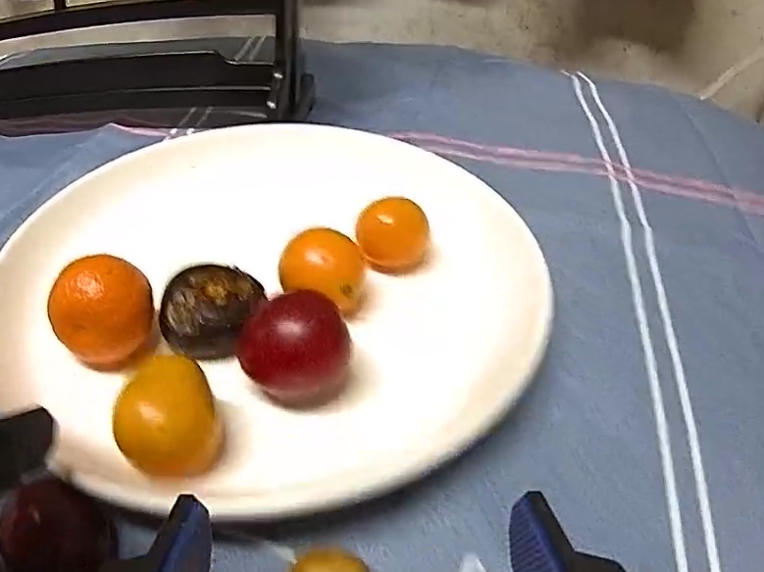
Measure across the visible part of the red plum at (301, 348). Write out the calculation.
Physical size: about 4.1 cm
Edge pixels: (240, 366), (350, 335)
Size in pixels = sqrt((350 - 240)^2 + (366 - 335)^2) = 114 px
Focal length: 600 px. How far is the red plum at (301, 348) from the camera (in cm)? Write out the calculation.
Distance from the camera = focal length * physical size / size in pixels = 600 * 4.1 / 114 = 21.6 cm
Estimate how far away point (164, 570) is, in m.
0.088
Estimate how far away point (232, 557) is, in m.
0.193
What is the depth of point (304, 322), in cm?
20.9
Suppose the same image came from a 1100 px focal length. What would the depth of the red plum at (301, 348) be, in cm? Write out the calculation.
Distance from the camera = focal length * physical size / size in pixels = 1100 * 4.1 / 114 = 39.6 cm
